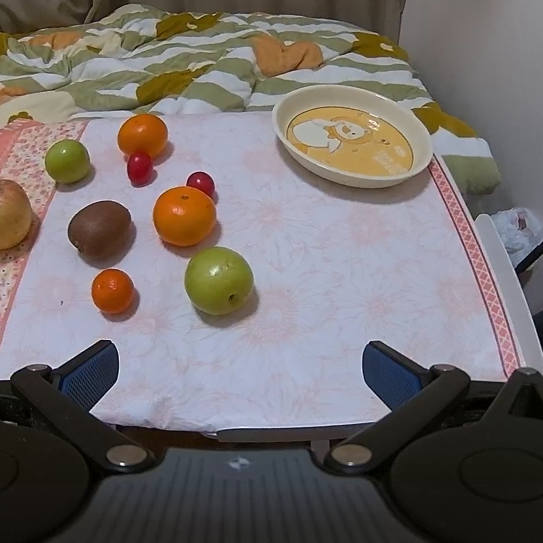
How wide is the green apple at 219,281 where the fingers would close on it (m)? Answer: 0.052 meters
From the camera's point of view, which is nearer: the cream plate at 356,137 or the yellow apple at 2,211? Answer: the yellow apple
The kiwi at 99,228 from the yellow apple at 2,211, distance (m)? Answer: 0.105 meters
